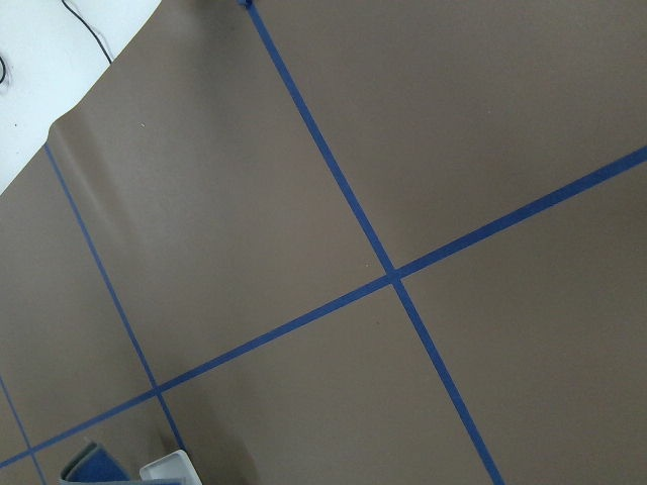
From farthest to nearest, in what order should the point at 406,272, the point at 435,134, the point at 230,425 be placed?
the point at 230,425, the point at 406,272, the point at 435,134

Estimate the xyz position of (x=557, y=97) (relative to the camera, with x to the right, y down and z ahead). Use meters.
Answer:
(0.183, -0.113, 0.368)

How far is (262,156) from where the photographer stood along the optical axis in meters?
0.510

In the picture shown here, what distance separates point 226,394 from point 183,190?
0.262m

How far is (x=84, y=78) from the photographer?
78.6 cm

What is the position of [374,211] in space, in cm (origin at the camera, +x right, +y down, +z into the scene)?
(4.9, -2.9, 45.7)

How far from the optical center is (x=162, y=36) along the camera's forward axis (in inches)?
21.75

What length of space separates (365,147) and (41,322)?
25.20 inches

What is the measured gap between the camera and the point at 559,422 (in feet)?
1.318

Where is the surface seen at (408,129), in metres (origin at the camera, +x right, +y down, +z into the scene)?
(0.077, -0.102, 0.428)

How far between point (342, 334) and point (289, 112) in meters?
0.240

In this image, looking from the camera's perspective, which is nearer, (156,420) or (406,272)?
(406,272)

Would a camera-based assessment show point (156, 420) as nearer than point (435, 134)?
No

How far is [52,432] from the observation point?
0.808 m

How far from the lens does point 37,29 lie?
2.736ft

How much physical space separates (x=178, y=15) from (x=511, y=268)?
17.87 inches

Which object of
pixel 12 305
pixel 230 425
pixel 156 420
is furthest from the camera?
pixel 12 305

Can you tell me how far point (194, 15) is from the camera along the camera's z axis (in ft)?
1.725

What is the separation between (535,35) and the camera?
369mm

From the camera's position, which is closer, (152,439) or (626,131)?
(626,131)

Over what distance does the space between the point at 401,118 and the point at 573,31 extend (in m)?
0.148

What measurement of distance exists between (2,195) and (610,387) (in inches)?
34.87

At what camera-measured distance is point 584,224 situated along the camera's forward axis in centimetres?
37.2
